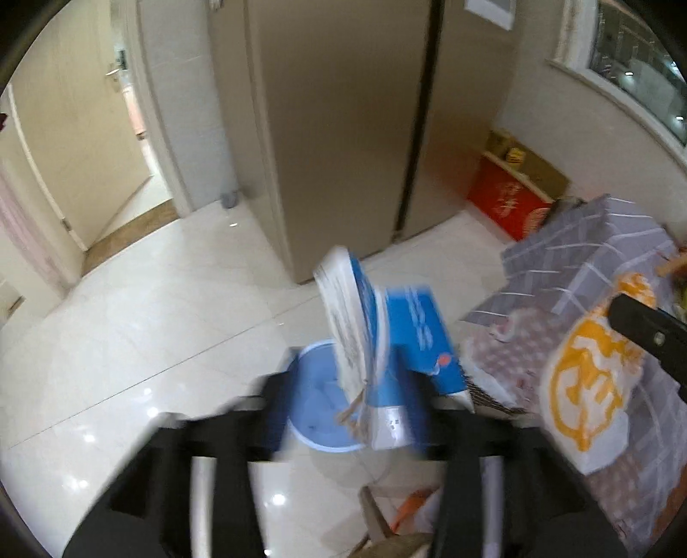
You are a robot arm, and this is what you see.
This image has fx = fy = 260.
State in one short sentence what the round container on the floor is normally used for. It is normally used for holding things such as rubbish.
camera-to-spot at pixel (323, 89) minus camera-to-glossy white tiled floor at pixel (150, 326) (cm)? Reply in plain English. Close to -37.3 centimeters.
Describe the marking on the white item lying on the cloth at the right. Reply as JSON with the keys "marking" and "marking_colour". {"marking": "large bold printed design", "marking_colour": "orange-yellow"}
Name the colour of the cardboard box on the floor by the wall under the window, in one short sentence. The box is mainly red.
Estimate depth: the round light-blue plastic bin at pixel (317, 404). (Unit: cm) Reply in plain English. Estimated at 67.6 centimeters.
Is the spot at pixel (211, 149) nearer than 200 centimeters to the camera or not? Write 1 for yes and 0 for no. 1
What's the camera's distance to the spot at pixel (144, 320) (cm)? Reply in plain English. Close to 82.6 centimeters.
